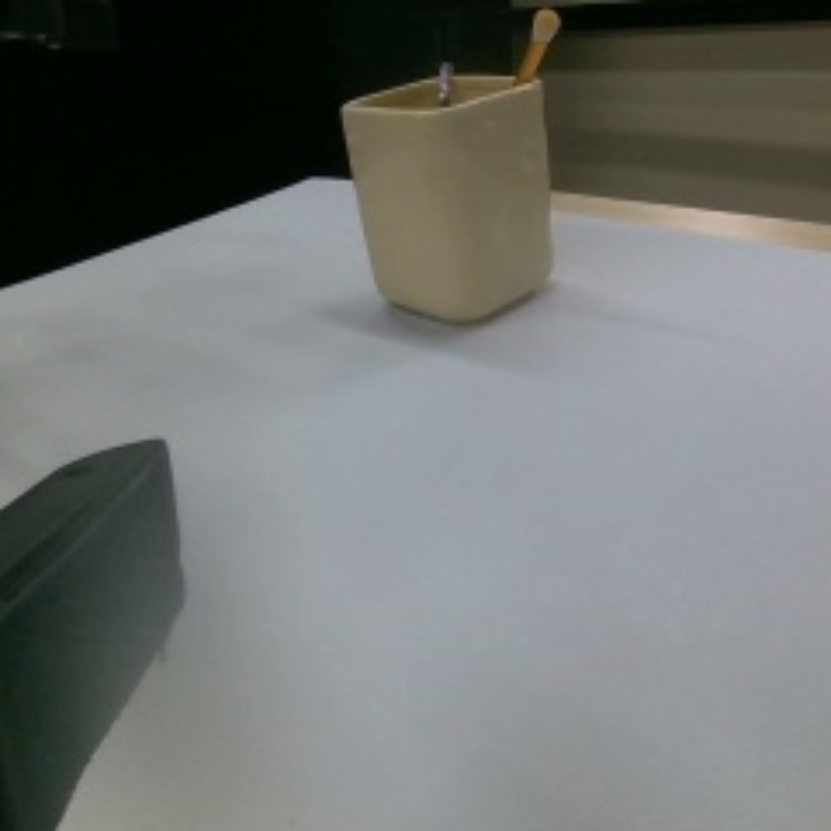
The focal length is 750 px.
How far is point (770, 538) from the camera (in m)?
0.237
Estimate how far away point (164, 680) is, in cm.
21.8
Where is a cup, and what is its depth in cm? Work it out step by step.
Location: (451, 164)
Endpoints: (442, 110), (462, 320)
Size in the image = √((462 - 442)² + (320 - 110)²) = 211 px
Physical size ≈ 10.2 cm
Depth = focal length × physical size / size in the image = 750 × 10.2 / 211 = 36.3 cm
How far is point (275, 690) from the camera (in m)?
0.210
